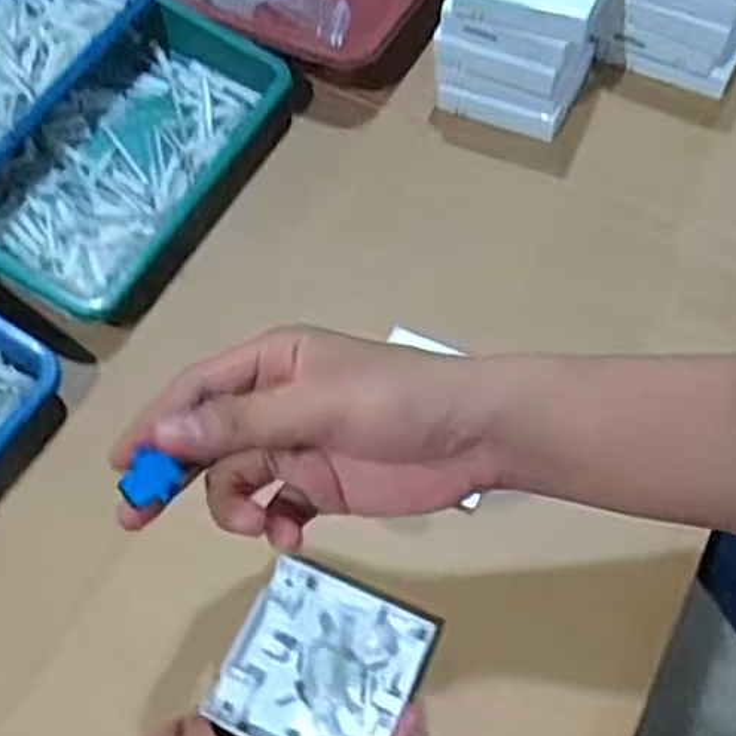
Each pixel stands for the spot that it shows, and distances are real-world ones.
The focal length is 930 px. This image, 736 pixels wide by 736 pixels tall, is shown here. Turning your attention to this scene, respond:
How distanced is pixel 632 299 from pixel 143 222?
321mm

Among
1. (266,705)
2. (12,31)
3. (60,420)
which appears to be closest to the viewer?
(266,705)

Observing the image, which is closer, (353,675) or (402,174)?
(353,675)

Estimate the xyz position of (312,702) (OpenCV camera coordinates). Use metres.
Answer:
(-0.027, 0.160, 0.457)

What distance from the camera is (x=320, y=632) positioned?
1.551 feet

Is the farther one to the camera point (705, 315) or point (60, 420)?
point (705, 315)

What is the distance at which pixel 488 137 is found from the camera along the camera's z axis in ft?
2.13

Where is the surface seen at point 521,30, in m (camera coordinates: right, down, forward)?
(0.095, -0.211, 0.577)

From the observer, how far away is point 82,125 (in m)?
0.61

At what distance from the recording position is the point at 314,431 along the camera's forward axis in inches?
14.22

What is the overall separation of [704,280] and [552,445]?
0.28m

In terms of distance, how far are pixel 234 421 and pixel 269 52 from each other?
1.192ft

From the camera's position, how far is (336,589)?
1.597 feet

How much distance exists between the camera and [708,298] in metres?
0.60

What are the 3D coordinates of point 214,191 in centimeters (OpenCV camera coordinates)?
(-10.1, -11.7, 60.8)

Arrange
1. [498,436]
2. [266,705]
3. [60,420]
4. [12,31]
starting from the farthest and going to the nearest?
[12,31] → [60,420] → [266,705] → [498,436]

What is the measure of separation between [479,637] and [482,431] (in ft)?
0.50

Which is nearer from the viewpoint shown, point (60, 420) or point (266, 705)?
point (266, 705)

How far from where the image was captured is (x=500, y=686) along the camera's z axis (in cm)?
47.1

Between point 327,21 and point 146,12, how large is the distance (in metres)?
0.14

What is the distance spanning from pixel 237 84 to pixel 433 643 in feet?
1.31

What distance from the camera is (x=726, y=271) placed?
0.60 metres

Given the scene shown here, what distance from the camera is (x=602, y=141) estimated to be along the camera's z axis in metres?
0.65
